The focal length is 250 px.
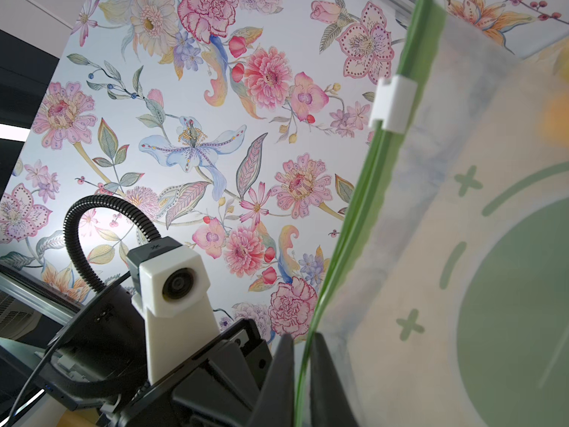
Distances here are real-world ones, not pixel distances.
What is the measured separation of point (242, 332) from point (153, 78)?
65.5cm

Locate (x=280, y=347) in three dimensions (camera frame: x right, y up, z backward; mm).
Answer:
(-1, -42, -86)

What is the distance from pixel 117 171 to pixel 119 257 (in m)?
0.208

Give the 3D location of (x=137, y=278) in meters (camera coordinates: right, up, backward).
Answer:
(-0.083, -0.034, -0.152)

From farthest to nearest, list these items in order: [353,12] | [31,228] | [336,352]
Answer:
1. [31,228]
2. [353,12]
3. [336,352]

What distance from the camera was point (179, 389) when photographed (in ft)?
0.493

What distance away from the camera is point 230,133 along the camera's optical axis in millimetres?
635

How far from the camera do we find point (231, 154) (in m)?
0.641

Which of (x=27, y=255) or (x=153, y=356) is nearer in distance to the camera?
(x=153, y=356)

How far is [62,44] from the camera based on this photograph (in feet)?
2.170

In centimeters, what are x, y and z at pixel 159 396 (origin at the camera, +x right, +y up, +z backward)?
(-6.8, -9.4, -14.8)

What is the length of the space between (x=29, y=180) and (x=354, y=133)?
83.2 centimetres

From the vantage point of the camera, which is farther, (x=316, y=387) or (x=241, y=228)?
(x=241, y=228)

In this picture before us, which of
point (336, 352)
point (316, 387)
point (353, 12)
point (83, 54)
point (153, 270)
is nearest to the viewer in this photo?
point (316, 387)

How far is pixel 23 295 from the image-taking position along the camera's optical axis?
27.65 inches

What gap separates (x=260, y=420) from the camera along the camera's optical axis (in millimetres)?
63

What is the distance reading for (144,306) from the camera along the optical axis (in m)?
0.153

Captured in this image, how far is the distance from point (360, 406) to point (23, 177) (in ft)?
3.008

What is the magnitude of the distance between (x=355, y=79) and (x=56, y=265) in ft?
2.910

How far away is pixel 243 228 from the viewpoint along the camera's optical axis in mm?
660

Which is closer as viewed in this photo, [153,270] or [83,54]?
[153,270]

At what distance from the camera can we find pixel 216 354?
173mm

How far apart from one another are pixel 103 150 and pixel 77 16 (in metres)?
0.303
